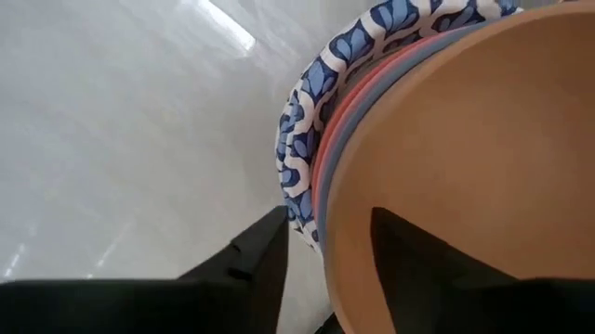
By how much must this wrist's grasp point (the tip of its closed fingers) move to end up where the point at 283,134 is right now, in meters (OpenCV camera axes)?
(-0.020, -0.037, 0.047)

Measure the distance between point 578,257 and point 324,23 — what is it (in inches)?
7.36

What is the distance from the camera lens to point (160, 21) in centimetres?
18.1

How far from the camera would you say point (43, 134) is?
0.597ft

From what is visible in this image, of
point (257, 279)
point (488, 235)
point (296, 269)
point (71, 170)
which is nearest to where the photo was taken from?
point (257, 279)

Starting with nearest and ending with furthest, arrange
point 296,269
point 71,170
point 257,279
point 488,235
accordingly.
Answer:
1. point 257,279
2. point 488,235
3. point 71,170
4. point 296,269

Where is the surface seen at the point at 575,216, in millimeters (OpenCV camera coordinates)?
(120, 20, 132)

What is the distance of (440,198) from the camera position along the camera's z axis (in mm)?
132

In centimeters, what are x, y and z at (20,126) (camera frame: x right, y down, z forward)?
(-16.7, -2.6, 17.9)

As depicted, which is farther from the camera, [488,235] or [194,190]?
[194,190]

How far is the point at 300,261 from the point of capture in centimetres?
24.1

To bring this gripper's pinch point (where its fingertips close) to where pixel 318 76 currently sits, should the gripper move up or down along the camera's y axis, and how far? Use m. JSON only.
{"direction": "up", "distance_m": 0.064}

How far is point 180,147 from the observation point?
201 mm

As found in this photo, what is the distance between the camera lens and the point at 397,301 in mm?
82

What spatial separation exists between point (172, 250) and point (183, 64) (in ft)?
0.423

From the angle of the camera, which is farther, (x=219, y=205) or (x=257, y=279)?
(x=219, y=205)

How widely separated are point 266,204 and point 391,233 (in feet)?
0.488

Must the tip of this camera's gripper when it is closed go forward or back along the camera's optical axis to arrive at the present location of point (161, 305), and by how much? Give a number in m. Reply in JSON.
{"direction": "back", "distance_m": 0.074}

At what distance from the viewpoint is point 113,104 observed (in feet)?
0.612

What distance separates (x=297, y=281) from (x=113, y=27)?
0.216 metres

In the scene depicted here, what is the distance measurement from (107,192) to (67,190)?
0.023m

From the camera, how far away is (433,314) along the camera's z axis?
64 millimetres

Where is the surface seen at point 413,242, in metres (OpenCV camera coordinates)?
(0.028, 0.018, 0.076)

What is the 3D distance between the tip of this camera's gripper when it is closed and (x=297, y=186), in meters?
0.049

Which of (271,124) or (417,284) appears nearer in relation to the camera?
(417,284)

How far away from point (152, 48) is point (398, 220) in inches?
6.91

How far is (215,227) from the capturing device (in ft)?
0.721
